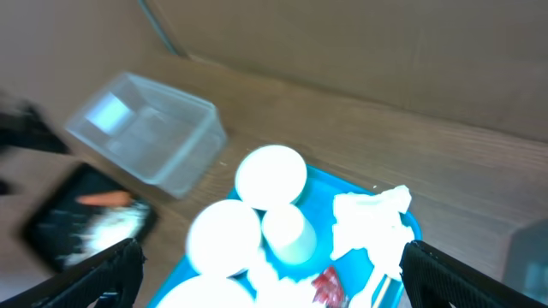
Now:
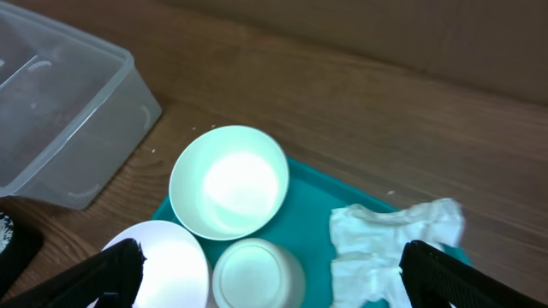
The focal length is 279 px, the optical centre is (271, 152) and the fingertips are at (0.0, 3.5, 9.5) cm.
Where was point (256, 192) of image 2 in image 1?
[287, 185]
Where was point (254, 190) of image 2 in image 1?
[286, 184]
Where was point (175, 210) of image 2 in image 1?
[239, 194]
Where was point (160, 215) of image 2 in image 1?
[230, 196]
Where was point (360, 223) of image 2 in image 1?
[351, 203]
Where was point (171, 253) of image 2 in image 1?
[237, 217]
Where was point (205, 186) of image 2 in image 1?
[255, 182]
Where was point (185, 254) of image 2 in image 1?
[246, 218]
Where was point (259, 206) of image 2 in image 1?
[288, 193]
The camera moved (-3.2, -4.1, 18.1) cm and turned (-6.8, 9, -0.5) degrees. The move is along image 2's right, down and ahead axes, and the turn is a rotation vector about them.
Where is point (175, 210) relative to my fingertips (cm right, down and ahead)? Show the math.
In image 1: (239, 194)
Lens distortion: small
With the camera's turn undone = (239, 194) rotated by (6.8, -9, 0.5) degrees = (194, 161)
Disparity in y = 161 - 210 = -49 px
Pixels from centre = 161 - 152 = 9 px
Depth = (focal length * move down - pixels from centre * move ahead) / disparity = (279 * (-4.1) - 9 * 18.1) / (-49) = (-1143.9 - 162.9) / (-49) = -1306.8 / (-49) = 26.7 cm
Right of the camera = (x - centre x) * depth / focal length = (175 - 271) * 26.7 / 279 = -9.2 cm
Down from the camera = (y - centre y) * depth / focal length = (210 - 152) * 26.7 / 279 = 5.6 cm
Offset = (right, down, depth) - fingertips = (-9.2, 5.6, 26.7) - (0.0, 3.5, 9.5) = (-9.2, 2.1, 17.2) cm
Between the fingers? no
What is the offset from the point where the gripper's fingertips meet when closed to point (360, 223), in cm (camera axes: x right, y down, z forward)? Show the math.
In image 1: (351, 203)
Lens distortion: small
With the camera's turn undone = (351, 203) rotated by (6.8, -9, 0.5) degrees = (304, 169)
Disparity in x = 304 - 360 = -56 px
Pixels from centre = 304 - 271 = 33 px
Depth = (focal length * move right - pixels from centre * move ahead) / disparity = (279 * (-3.2) - 33 * 18.1) / (-56) = (-892.8 - 597.3) / (-56) = -1490.1 / (-56) = 26.6 cm
Right of the camera = (x - centre x) * depth / focal length = (360 - 271) * 26.6 / 279 = 8.5 cm
Down from the camera = (y - centre y) * depth / focal length = (223 - 152) * 26.6 / 279 = 6.8 cm
Offset = (right, down, depth) - fingertips = (8.5, 6.8, 26.6) - (0.0, 3.5, 9.5) = (8.5, 3.3, 17.1) cm
Between the fingers? no
